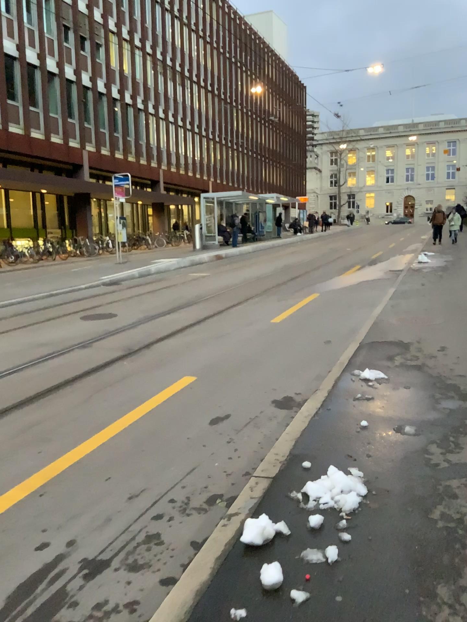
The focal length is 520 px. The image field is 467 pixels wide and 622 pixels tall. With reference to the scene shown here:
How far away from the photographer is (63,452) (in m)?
3.78

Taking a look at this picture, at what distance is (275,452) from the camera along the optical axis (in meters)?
3.50

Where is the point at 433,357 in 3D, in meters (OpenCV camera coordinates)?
(1.92, 0.51, 4.97)

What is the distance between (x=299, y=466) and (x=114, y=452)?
4.55ft

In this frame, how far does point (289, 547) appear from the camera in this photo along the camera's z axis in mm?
2400

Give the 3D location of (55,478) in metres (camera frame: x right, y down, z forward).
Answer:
(-1.15, 1.14, 3.37)

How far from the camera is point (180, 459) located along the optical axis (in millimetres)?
3596

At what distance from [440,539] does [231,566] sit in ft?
3.18

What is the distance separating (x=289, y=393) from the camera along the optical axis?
4.78 metres

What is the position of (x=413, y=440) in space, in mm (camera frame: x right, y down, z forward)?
(1196, 897, 3426)

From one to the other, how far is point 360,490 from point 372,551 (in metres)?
0.51

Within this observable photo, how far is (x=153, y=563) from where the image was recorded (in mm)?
2516

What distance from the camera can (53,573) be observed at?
97.5 inches

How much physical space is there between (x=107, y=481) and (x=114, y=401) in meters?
1.57

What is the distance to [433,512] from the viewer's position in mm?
2594

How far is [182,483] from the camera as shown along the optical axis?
3248 millimetres
